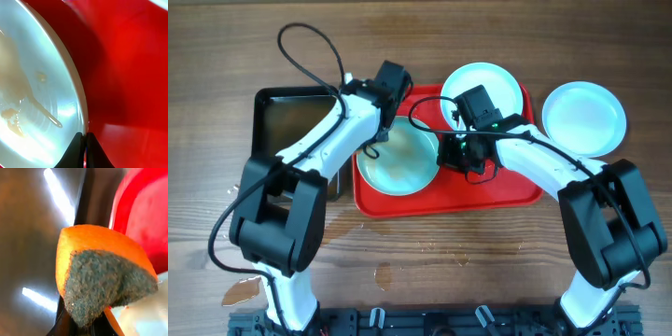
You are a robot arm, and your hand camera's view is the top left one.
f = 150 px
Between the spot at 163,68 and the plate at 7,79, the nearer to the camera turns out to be the spot at 163,68.
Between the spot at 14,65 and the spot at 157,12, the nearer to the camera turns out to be the spot at 157,12.
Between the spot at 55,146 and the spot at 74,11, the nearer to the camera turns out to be the spot at 74,11.
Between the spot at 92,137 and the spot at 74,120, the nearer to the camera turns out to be the spot at 92,137.
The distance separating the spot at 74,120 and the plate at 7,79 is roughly 0.07 metres.
